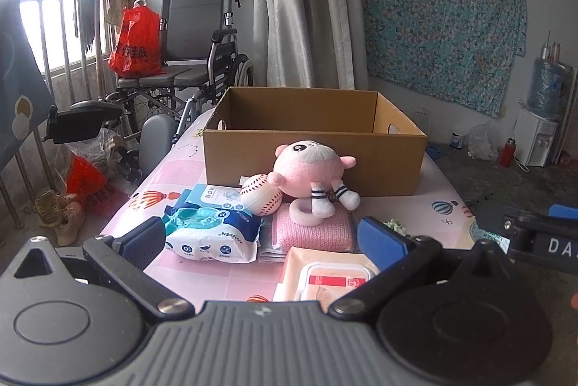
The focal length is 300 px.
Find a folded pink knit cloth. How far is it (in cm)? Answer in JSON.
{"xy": [313, 231], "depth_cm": 37.7}
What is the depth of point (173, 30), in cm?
167.6
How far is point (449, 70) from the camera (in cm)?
163.1
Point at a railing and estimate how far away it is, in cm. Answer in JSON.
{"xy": [64, 37], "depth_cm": 133.3}
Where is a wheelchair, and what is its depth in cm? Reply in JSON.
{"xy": [187, 53], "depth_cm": 167.3}
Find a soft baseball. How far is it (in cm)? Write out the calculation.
Position in the image: (261, 195)
Edge pixels: (246, 180), (273, 212)
Size in pixels = sqrt((273 - 246)^2 + (212 - 180)^2) = 42 px
Actual size ≈ 6.0 cm
Distance = focal length * actual size / size in pixels = 300 * 6.0 / 42 = 42.9 cm
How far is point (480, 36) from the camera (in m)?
1.491
